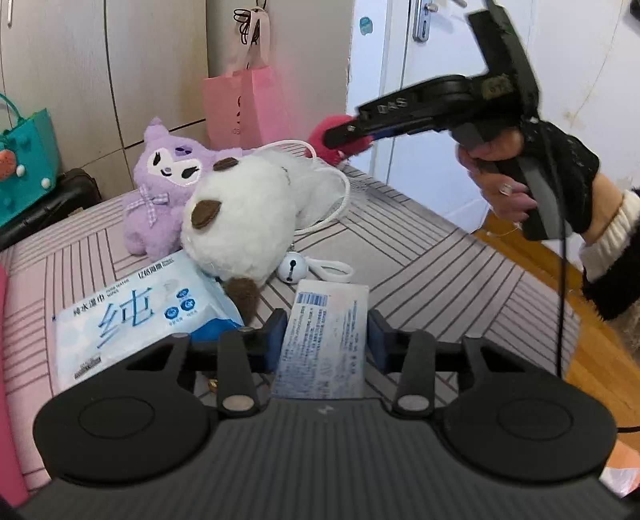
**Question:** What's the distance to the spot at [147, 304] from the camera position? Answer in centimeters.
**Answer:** The spot at [147, 304] appears at a camera distance of 14.9 cm.

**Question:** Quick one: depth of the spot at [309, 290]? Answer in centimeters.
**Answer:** The distance between the lens and the spot at [309, 290] is 15.7 cm.

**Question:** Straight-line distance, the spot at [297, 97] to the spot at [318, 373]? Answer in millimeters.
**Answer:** In the real scene, the spot at [297, 97] and the spot at [318, 373] are separated by 619 mm, point to point.

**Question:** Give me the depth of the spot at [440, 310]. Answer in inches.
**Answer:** The camera sees the spot at [440, 310] at a depth of 7.1 in.

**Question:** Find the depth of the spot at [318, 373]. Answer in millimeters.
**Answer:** From where the picture was taken, the spot at [318, 373] is about 122 mm away.

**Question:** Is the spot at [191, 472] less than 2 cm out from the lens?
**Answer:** No.

